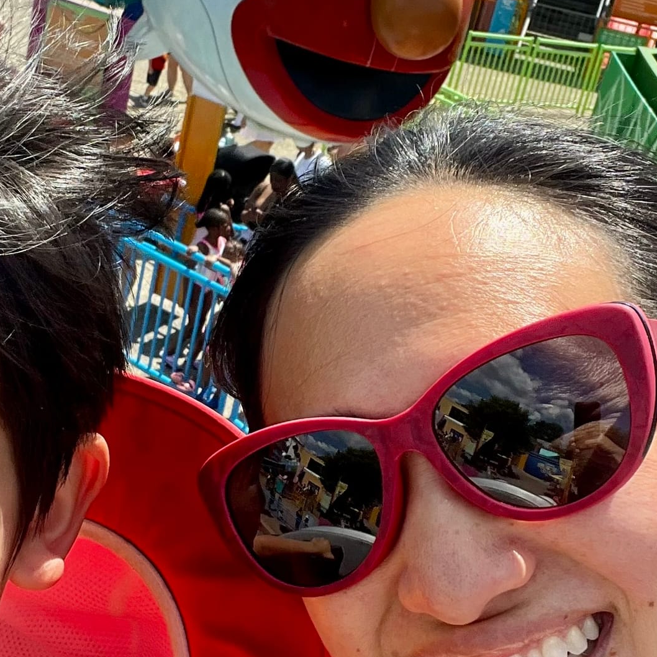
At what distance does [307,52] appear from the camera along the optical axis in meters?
5.04

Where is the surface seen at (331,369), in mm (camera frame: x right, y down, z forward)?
(3, 46, 1275)

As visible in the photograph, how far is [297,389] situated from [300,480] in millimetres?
105

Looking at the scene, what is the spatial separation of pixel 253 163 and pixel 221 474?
7197mm

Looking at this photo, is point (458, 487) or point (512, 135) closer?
point (458, 487)

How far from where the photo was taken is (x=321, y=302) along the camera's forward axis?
1315 millimetres

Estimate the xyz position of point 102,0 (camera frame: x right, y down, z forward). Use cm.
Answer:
(-113, -164, 572)

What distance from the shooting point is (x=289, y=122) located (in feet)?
16.6

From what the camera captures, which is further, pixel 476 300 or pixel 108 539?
pixel 108 539

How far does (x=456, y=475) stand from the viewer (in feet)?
3.89

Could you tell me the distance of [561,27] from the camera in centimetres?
1955

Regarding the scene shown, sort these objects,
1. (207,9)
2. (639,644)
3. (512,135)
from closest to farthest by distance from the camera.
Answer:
(639,644), (512,135), (207,9)

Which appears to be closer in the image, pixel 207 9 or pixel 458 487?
pixel 458 487

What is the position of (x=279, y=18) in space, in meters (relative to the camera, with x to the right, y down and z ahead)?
(-0.20, -1.26, 4.70)

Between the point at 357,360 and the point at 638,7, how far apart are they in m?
19.4

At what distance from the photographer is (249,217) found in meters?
7.94

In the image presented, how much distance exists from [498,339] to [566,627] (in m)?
0.29

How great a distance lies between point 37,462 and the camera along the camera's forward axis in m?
1.36

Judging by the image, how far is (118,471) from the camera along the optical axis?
5.74 ft

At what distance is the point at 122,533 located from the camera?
1766 mm

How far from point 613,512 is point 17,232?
0.72 meters

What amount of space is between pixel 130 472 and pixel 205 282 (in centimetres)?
443

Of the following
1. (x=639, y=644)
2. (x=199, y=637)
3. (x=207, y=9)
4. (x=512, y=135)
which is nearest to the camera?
(x=639, y=644)
